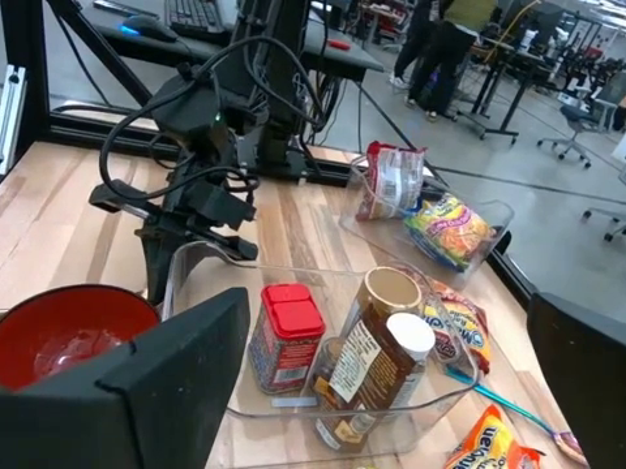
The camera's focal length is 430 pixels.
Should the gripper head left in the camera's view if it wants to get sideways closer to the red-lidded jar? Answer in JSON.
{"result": "yes"}
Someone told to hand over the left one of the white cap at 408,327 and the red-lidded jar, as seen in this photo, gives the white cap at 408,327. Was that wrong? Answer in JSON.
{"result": "yes"}
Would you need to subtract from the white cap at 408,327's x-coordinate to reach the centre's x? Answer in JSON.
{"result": "yes"}
